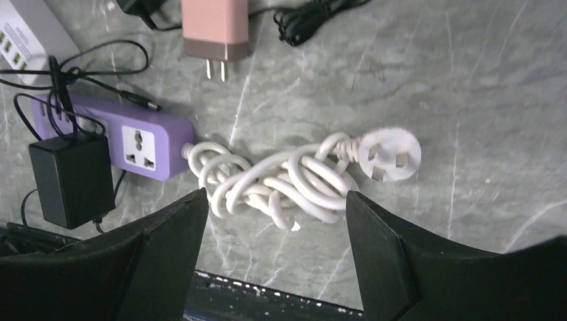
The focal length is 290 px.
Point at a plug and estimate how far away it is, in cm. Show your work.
Pixel: (215, 18)
Opposite edges: (184, 40), (248, 40)
Apparent span = 248 − 184 = 64 px
True span ≈ 4.4 cm
Distance from the camera = focal length × true span ÷ apparent span = 290 × 4.4 ÷ 64 = 19.9 cm
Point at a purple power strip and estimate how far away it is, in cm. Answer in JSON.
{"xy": [170, 127], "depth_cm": 23.0}
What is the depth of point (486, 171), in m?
0.186
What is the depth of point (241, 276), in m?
0.287
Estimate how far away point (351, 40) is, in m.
0.190
